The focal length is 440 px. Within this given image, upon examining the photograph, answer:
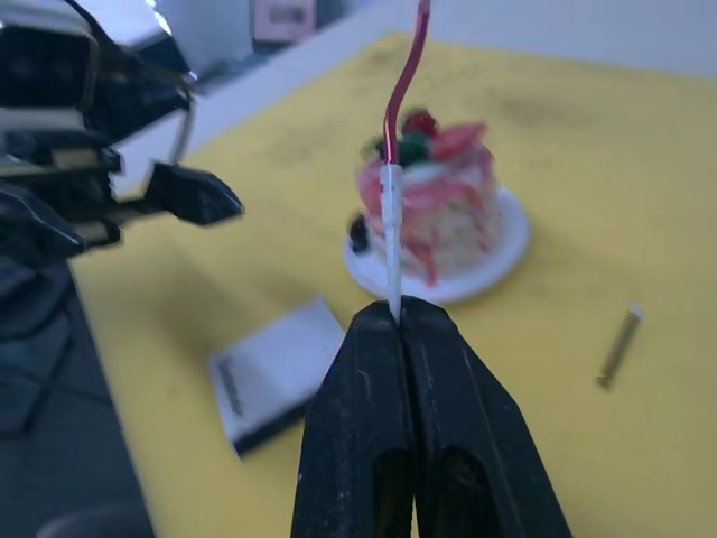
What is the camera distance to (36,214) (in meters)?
0.155

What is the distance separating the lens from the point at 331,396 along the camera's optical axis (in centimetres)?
6.6

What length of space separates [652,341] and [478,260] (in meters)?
0.095

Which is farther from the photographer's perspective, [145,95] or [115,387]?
[115,387]

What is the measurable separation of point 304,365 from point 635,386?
17.1 centimetres

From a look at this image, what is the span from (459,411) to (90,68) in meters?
0.246

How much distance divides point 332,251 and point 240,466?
0.515ft

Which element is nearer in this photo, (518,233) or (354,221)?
(518,233)

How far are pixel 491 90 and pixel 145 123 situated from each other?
32.2cm

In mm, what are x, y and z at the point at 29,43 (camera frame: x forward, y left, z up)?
(191, 144, 98)

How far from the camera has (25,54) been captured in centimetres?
19.3

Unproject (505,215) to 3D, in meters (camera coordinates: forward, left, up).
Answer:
(0.278, -0.095, 0.032)

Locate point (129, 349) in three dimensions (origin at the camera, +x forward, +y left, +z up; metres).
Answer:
(0.316, 0.165, -0.060)

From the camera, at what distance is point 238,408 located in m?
0.249

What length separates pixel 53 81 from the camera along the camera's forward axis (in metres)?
0.208

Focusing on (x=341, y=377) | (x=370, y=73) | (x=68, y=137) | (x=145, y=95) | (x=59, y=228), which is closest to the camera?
(x=341, y=377)

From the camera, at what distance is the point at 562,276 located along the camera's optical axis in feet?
0.834

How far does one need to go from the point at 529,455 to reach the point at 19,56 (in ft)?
0.813

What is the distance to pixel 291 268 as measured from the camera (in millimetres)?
326

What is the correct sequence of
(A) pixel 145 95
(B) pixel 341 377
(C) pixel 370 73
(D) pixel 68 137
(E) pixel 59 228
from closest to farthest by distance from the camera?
(B) pixel 341 377
(E) pixel 59 228
(D) pixel 68 137
(A) pixel 145 95
(C) pixel 370 73

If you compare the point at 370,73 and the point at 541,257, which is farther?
the point at 370,73

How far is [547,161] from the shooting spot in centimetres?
32.9

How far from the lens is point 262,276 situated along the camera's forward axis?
32.8 cm
